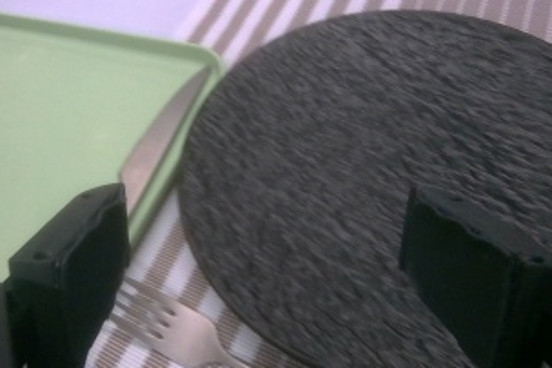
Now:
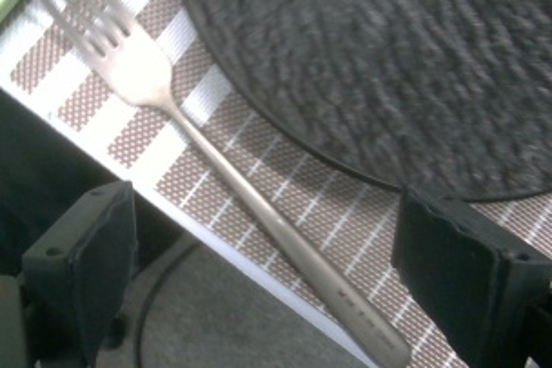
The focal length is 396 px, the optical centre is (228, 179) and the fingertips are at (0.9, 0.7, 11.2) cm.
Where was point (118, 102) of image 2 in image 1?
out of view
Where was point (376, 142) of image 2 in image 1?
[395, 351]
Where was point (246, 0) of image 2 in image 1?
[254, 264]
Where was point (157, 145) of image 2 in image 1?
out of view
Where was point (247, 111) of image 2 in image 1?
[281, 354]
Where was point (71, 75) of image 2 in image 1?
[136, 358]
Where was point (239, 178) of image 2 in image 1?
out of view
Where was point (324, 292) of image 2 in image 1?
out of view
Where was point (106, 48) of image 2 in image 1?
[161, 329]
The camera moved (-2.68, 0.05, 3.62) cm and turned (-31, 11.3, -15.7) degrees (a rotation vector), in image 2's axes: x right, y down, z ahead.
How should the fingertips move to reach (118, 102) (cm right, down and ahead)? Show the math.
In image 1: out of view, so can't triangulate
Depth: about 14.7 cm
Right of the camera = (x - centre x) * depth / focal length = (118 - 228) * 14.7 / 396 = -4.1 cm
Down from the camera = (y - centre y) * depth / focal length = (102 - 179) * 14.7 / 396 = -2.9 cm
From the fingertips = (right, down, depth) - fingertips = (-4.1, -2.9, 14.7) - (0.9, 0.7, 11.2) = (-5.0, -3.6, 3.5) cm
Would closing now pinch that exact spot? no
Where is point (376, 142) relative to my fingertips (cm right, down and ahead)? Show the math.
In image 1: (395, 351)
Lens distortion: small
Without the rotation = (395, 351) rotated by (31, -11.3, 15.7) degrees = (280, 149)
Disparity in x = 280 - 376 = -96 px
Pixels from centre = 280 - 228 = 52 px
Depth = (focal length * move right - pixels from centre * move ahead) / disparity = (396 * (-2.68) - 52 * 3.62) / (-96) = (-1061.28 - 188.24) / (-96) = -1249.52 / (-96) = 13.0 cm
Right of the camera = (x - centre x) * depth / focal length = (376 - 228) * 13.0 / 396 = 4.9 cm
Down from the camera = (y - centre y) * depth / focal length = (142 - 179) * 13.0 / 396 = -1.2 cm
From the fingertips = (right, down, depth) - fingertips = (4.9, -1.2, 13.0) - (0.9, 0.7, 11.2) = (4.0, -1.9, 1.8) cm
Would closing now pinch that exact spot? no
